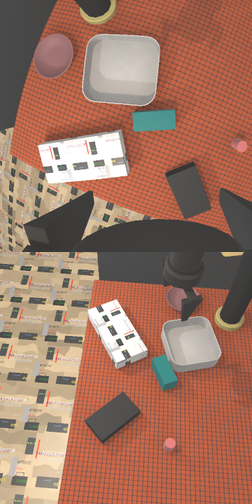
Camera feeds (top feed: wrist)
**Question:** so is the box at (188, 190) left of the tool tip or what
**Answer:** no

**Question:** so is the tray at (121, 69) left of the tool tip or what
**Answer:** yes

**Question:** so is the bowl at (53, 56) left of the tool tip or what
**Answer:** yes

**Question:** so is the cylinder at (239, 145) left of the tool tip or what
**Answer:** no

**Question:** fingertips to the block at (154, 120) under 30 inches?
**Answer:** yes

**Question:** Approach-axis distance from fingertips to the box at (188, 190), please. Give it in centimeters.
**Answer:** 29.9 centimeters

